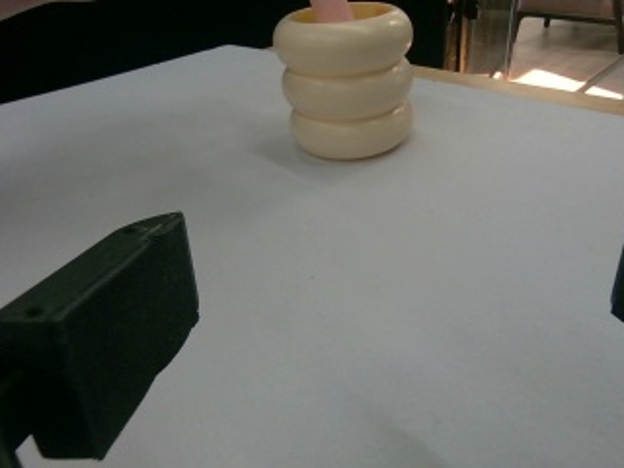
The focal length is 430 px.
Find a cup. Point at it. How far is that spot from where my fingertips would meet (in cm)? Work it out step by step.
Where the fingertips would meet: pixel (407, 258), depth ≈ 11.2 cm
Cup: pixel (348, 82), depth ≈ 29.7 cm
Forward = object depth - fingertip depth = 29.7 - 11.2 = 18.5 cm
Right of the fingertips ≈ -2.7 cm
Down from the fingertips ≈ -11.2 cm
Total distance = √(forward² + right² + down²) = √(18.5² + (-2.7)² + (-11.2)²) = 21.8 cm
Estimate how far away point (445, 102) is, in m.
0.426
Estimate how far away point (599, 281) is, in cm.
21.2
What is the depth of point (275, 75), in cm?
54.3
